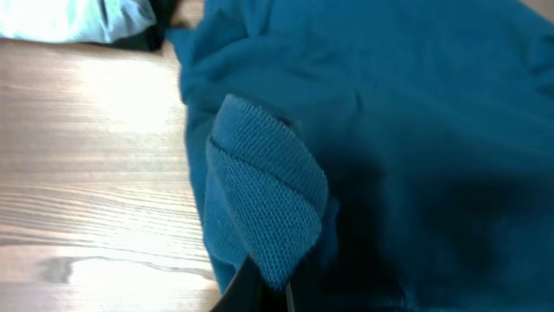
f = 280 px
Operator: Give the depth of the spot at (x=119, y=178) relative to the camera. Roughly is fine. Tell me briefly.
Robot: Close to 39 cm.
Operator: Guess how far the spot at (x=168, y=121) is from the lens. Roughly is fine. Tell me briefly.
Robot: 38 cm or so.
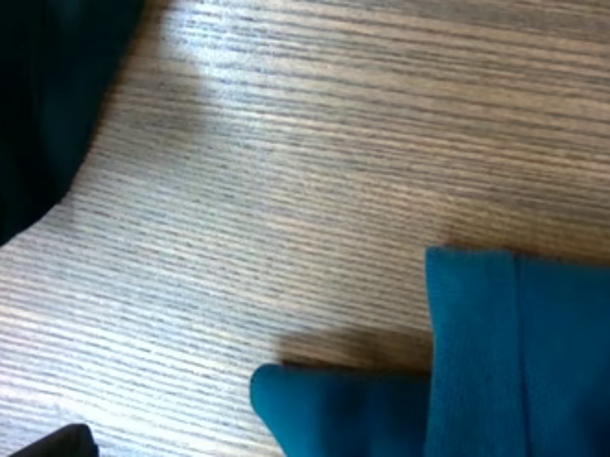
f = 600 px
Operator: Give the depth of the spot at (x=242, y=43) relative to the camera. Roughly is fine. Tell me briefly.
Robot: Close to 15 cm.
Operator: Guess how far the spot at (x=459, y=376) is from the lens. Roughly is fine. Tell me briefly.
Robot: 14 cm or so.
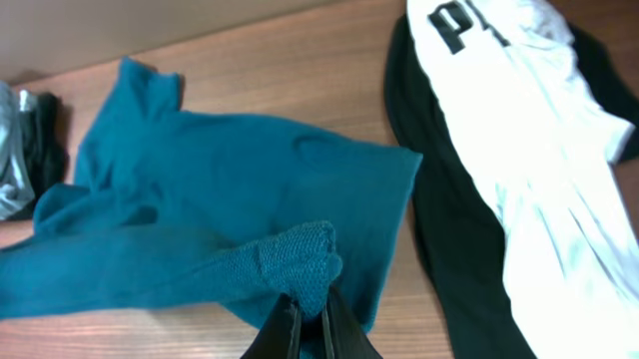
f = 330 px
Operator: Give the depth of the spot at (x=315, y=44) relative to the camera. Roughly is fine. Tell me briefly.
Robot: Close to 57 cm.
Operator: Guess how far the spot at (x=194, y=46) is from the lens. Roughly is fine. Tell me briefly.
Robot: 63 cm or so.
